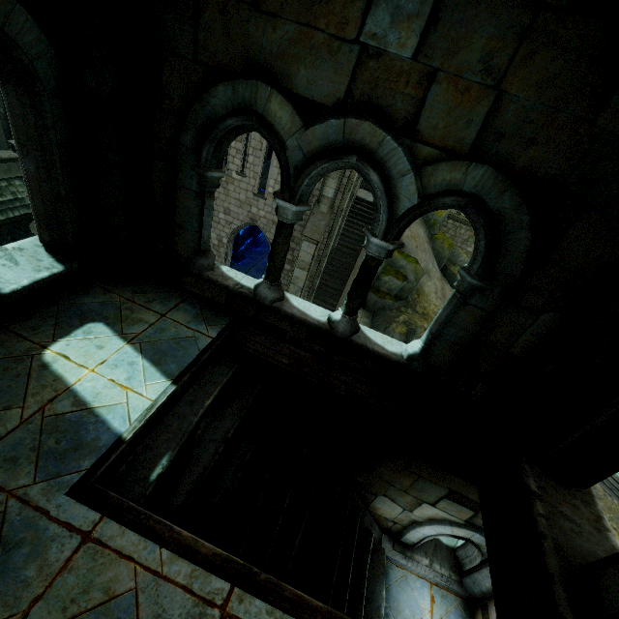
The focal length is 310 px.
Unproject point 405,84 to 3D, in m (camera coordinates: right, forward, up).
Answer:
(0.71, 2.27, 1.65)

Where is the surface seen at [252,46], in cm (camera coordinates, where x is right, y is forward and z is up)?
(-45, 244, 207)

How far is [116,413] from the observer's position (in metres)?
2.52

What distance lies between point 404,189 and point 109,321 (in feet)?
10.4

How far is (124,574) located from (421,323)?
21097mm

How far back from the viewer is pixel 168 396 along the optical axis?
110 inches

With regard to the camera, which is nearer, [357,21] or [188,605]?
[188,605]

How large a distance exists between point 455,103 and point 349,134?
78 cm

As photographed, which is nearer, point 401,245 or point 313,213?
point 401,245

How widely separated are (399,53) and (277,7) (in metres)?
0.97

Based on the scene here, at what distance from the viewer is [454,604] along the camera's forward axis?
4.85 m

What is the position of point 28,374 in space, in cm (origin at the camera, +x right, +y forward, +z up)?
(-232, 256, -54)

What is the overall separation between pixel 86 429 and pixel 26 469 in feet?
1.25

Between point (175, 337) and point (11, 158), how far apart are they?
19.3 m

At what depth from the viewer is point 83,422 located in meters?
2.39

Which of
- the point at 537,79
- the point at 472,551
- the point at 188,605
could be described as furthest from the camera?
the point at 472,551

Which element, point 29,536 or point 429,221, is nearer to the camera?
point 29,536

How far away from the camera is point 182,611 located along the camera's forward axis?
1.76 meters

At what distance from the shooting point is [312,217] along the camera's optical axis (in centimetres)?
1456

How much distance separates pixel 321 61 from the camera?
7.72 feet

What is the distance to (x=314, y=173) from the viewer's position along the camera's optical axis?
2791 millimetres

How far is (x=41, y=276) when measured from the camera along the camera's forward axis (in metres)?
2.94

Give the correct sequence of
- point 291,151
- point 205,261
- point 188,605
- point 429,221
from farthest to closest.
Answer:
1. point 429,221
2. point 205,261
3. point 291,151
4. point 188,605
